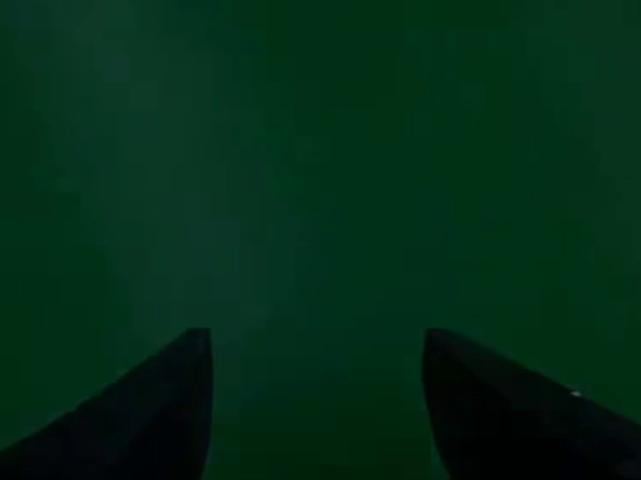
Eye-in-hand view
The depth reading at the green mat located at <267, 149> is 7.5 inches.
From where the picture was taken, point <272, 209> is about 7.2 inches away.
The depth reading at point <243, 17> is 8.1 inches.
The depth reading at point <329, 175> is 7.4 inches.
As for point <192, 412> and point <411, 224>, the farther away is point <411, 224>.
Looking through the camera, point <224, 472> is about 6.2 inches away.
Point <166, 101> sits 7.7 inches from the camera.
